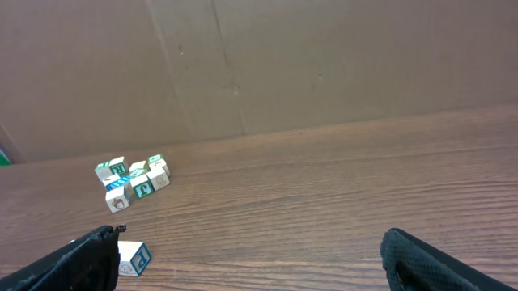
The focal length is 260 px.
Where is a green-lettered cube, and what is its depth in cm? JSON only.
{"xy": [141, 183], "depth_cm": 48.0}
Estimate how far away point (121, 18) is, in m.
0.580
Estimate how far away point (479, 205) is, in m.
0.313
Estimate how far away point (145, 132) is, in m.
0.716
